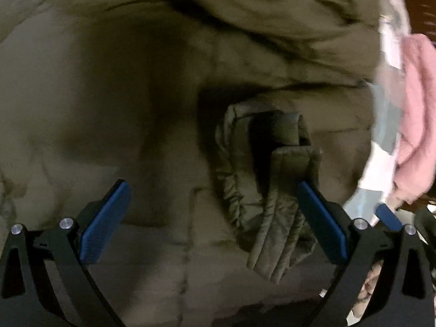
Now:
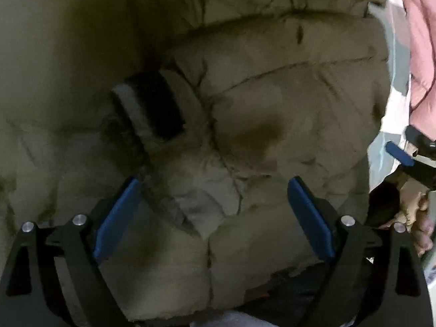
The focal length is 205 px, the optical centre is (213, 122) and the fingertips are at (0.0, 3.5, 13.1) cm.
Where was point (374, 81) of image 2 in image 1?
[356, 148]
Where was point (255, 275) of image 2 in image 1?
[224, 306]
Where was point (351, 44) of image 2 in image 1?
[341, 115]
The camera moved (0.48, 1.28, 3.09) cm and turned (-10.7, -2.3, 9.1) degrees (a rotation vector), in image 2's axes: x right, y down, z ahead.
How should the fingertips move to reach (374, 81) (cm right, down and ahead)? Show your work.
In image 1: (356, 148)
Lens distortion: too large to triangulate
Depth ~ 20.1 cm
Right of the camera ~ 21.0 cm
Down from the camera ~ -5.4 cm
From the fingertips = (right, down, depth) - fingertips = (21.0, -5.4, 20.1) - (0.0, 3.5, 13.1) = (21.0, -8.9, 7.0) cm
If I closed now, would that point be between the fingertips? no
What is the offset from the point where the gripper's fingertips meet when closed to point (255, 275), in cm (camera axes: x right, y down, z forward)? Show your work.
In image 1: (224, 306)
Lens distortion: too large to triangulate
Depth ~ 20.6 cm
Right of the camera ~ 5.5 cm
Down from the camera ~ 19.7 cm
From the fingertips = (right, down, depth) - fingertips = (5.5, 19.7, 20.6) - (0.0, 3.5, 13.1) = (5.5, 16.2, 7.5) cm
If I closed now, would that point be between the fingertips? no
